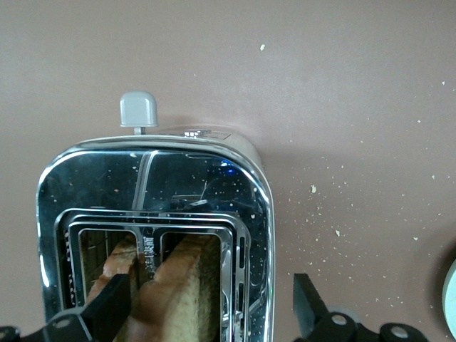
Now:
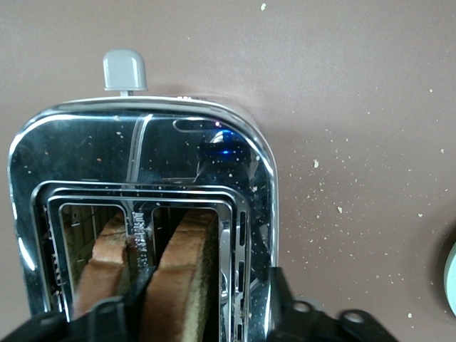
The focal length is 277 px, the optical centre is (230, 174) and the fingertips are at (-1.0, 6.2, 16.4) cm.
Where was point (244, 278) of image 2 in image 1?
[243, 298]
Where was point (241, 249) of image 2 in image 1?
[240, 271]
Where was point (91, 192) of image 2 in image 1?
[107, 219]
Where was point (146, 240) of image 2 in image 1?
[155, 262]
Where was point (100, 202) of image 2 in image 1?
[115, 228]
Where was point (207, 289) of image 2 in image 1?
[210, 306]
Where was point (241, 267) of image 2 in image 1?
[240, 288]
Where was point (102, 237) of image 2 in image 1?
[113, 256]
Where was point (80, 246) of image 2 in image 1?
[94, 267]
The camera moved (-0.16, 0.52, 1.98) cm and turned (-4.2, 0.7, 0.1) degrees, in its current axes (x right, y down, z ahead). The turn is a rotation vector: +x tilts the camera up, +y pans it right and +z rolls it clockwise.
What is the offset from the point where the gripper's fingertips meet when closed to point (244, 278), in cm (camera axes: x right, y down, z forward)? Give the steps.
Same point in image 1: (243, 298)
Lens distortion: small
Corrected for the turn = (243, 298) rotated by (4.2, -0.7, -0.1) degrees = (239, 274)
Shift in x = 239 - 244 = -5 px, too small to triangulate
Depth by eye ≈ 15.7 cm
Right of the camera = (x - centre x) * depth / focal length = (244 - 230) * 15.7 / 277 = 0.8 cm
Down from the camera = (y - centre y) * depth / focal length = (278 - 174) * 15.7 / 277 = 5.9 cm
Offset = (right, down, depth) - fingertips = (0.8, 5.9, 15.7) - (-1.0, 6.2, 16.4) = (1.8, -0.3, -0.7) cm
If I closed now, would that point be between the fingertips? yes
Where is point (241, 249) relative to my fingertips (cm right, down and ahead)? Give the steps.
Same point in image 1: (240, 271)
Lens distortion: small
Corrected for the turn = (240, 271) rotated by (4.2, -0.7, -0.1) degrees = (237, 249)
Shift in x = 237 - 241 = -4 px, too small to triangulate
Depth by eye ≈ 15.2 cm
Right of the camera = (x - centre x) * depth / focal length = (241 - 230) * 15.2 / 277 = 0.6 cm
Down from the camera = (y - centre y) * depth / focal length = (249 - 174) * 15.2 / 277 = 4.1 cm
Offset = (right, down, depth) - fingertips = (0.6, 4.1, 15.2) - (-1.0, 6.2, 16.4) = (1.6, -2.1, -1.2) cm
If I closed now, would that point be between the fingertips? no
